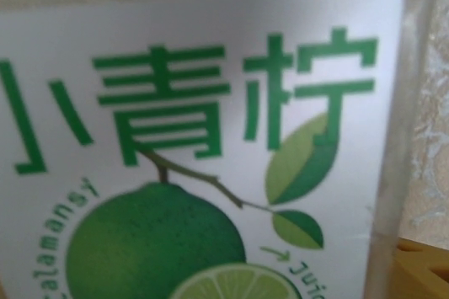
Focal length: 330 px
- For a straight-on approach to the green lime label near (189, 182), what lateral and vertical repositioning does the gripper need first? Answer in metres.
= left 0.002, then up 0.048
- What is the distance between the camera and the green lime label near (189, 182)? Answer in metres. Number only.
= 0.041
